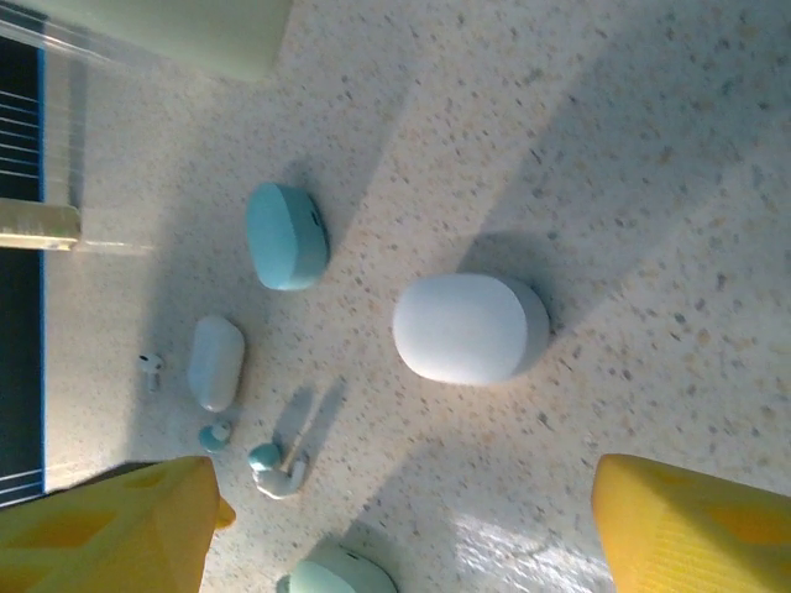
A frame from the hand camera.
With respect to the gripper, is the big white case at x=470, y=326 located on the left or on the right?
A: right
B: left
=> A
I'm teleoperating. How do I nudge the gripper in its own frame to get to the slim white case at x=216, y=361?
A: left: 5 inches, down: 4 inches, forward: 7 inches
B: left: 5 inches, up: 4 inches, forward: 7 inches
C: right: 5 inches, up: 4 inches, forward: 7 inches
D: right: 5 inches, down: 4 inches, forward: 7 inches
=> A
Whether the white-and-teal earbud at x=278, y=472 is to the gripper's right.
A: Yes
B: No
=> B
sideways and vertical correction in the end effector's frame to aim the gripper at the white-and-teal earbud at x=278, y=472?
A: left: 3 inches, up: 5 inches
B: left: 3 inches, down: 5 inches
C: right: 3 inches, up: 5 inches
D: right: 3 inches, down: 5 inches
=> B
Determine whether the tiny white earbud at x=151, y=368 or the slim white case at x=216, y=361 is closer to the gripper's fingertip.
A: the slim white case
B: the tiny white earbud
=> A
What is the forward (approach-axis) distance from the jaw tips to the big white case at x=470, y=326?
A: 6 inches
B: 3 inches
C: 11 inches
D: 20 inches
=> B
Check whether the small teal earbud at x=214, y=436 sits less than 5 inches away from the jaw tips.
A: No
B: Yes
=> A
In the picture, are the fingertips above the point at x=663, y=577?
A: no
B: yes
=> B
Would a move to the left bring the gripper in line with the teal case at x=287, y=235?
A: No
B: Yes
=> B
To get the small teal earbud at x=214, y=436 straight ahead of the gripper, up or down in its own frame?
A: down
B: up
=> A
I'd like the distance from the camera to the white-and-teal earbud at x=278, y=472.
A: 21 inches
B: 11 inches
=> B
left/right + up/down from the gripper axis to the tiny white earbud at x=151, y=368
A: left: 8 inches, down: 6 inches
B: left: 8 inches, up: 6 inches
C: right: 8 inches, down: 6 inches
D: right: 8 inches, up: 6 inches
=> A
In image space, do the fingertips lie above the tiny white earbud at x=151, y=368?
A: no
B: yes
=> A
